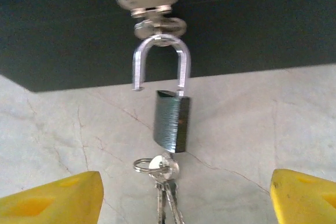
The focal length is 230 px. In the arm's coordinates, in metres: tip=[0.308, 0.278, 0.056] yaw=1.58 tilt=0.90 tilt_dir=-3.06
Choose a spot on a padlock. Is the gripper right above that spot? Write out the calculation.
Padlock: at (171, 125)
Where the gripper would land: (193, 188)
Error right in the picture ≈ -0.009 m
Error up in the picture ≈ 0.029 m
Picture right, in the arm's axes = (cos(yaw), sin(yaw)) = (cos(1.58), sin(1.58)) = (-0.009, 1.000)
Picture up, in the arm's axes = (-sin(yaw), cos(yaw)) = (-1.000, -0.009)
Move = error right · picture right + error up · picture up = -0.009 · (-0.009, 1.000) + 0.029 · (-1.000, -0.009) = (-0.029, -0.009) m
Goal = tip + move = (0.308, 0.278) + (-0.029, -0.009) = (0.279, 0.269) m
Length of the move = √((-0.029)² + (-0.009)²) = 0.030 m
Lined up (within 0.02 m)? 0.030 ≥ 0.02, so no
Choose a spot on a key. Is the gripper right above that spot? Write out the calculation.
Key: at (160, 165)
Where the gripper would land: (193, 188)
Error right in the picture ≈ -0.020 m
Error up in the picture ≈ 0.013 m
Picture right, in the arm's axes = (cos(yaw), sin(yaw)) = (cos(1.58), sin(1.58)) = (-0.009, 1.000)
Picture up, in the arm's axes = (-sin(yaw), cos(yaw)) = (-1.000, -0.009)
Move = error right · picture right + error up · picture up = -0.020 · (-0.009, 1.000) + 0.013 · (-1.000, -0.009) = (-0.013, -0.020) m
Goal = tip + move = (0.308, 0.278) + (-0.013, -0.020) = (0.295, 0.258) m
Length of the move = √((-0.013)² + (-0.020)²) = 0.024 m
Lined up (within 0.02 m)? 0.024 ≥ 0.02, so no
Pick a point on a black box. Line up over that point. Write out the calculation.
Black box: at (260, 21)
Where the gripper would land: (193, 188)
Error right in the picture ≈ 0.038 m
Error up in the picture ≈ 0.072 m
Picture right, in the arm's axes = (cos(yaw), sin(yaw)) = (cos(1.58), sin(1.58)) = (-0.009, 1.000)
Picture up, in the arm's axes = (-sin(yaw), cos(yaw)) = (-1.000, -0.009)
Move = error right · picture right + error up · picture up = 0.038 · (-0.009, 1.000) + 0.072 · (-1.000, -0.009) = (-0.072, 0.037) m
Goal = tip + move = (0.308, 0.278) + (-0.072, 0.037) = (0.236, 0.315) m
Length of the move = √((-0.072)² + 0.037²) = 0.081 m
Lined up before the move (within 0.02 m)? 0.081 ≥ 0.02, so no
